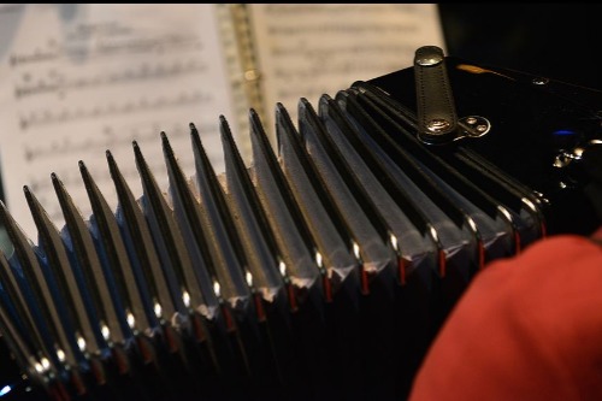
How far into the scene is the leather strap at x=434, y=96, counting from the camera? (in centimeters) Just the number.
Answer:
82.9
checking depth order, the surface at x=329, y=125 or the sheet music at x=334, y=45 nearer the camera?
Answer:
surface at x=329, y=125
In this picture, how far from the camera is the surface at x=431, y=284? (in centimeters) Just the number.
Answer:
80.2
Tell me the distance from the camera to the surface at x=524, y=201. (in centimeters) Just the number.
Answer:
78.5
